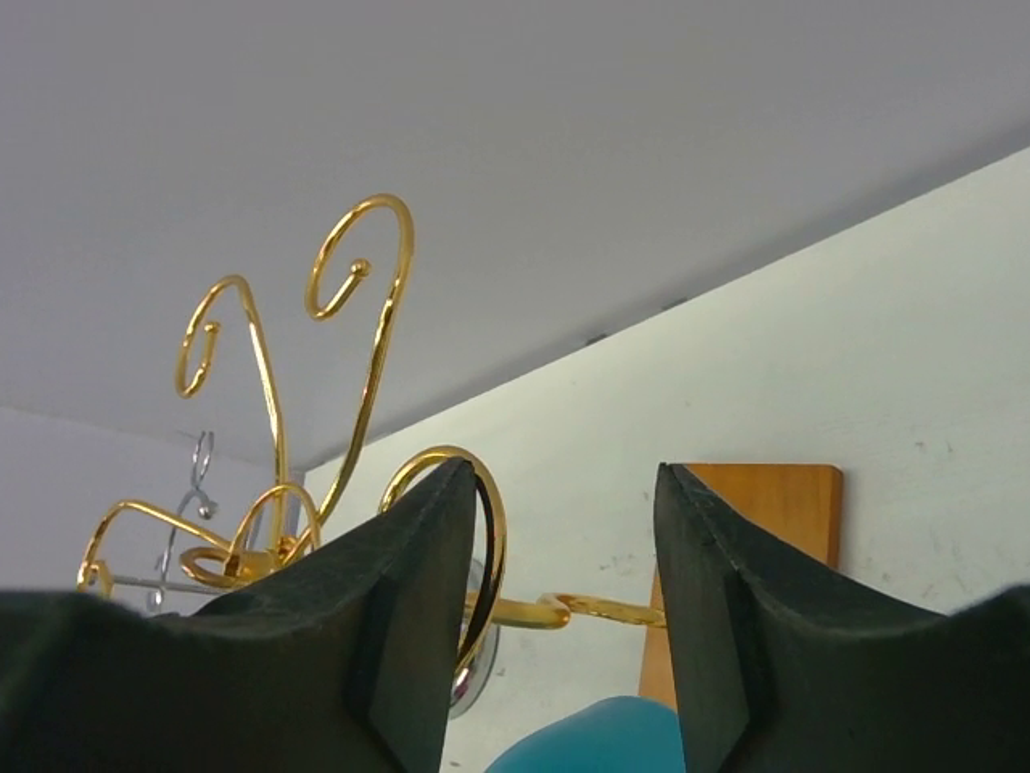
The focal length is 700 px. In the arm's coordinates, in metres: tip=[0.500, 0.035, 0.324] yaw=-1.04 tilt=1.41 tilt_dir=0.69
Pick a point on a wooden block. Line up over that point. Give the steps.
Wooden block: at (786, 495)
Where the gripper would land: (1009, 621)
Error right in the picture ≈ -0.102 m
Error up in the picture ≈ 0.085 m
Picture right, in the arm's axes = (cos(yaw), sin(yaw)) = (cos(-1.04), sin(-1.04)) = (0.506, -0.862)
Picture up, in the arm's axes = (-sin(yaw), cos(yaw)) = (0.862, 0.506)
Move = error right * picture right + error up * picture up = -0.102 * (0.506, -0.862) + 0.085 * (0.862, 0.506) = (0.022, 0.131) m
Goal = tip + move = (0.500, 0.035) + (0.022, 0.131) = (0.522, 0.166) m
Length of the move = sqrt(0.022^2 + 0.131^2) = 0.133 m
Lined up to begin with (within 0.02 m)? 0.133 >= 0.02, so no
